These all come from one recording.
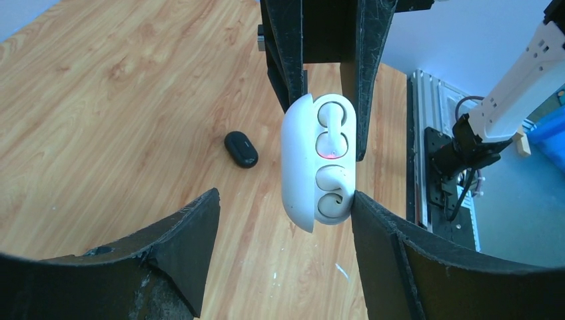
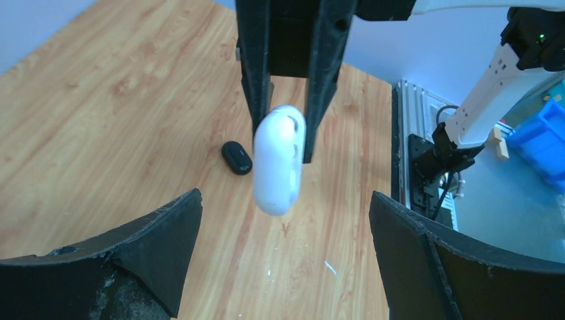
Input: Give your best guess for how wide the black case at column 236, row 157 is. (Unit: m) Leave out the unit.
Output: 0.04
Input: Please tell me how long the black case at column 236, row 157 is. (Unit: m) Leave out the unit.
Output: 0.07
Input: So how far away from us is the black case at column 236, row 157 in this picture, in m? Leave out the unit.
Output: 0.49
